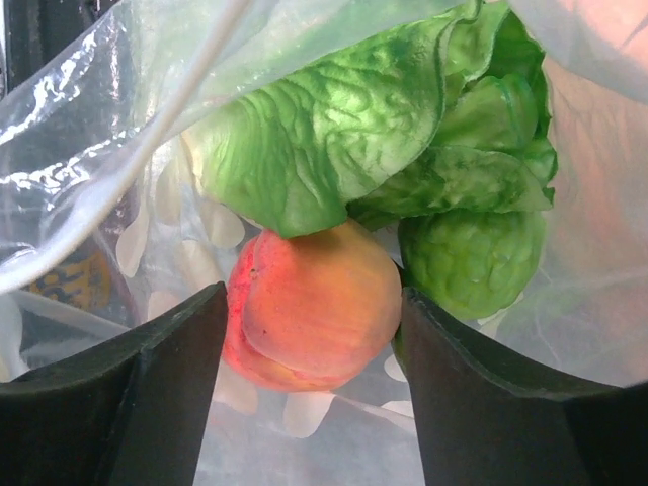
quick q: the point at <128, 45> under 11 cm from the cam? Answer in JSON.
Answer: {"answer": false}
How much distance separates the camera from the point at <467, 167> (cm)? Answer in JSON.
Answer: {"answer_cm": 15.1}
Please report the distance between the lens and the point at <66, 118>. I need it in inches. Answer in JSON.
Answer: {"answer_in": 10.0}
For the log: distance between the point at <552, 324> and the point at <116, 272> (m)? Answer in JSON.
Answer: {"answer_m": 0.274}
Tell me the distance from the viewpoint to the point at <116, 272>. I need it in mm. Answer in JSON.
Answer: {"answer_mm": 261}
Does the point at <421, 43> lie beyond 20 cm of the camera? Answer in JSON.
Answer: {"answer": false}
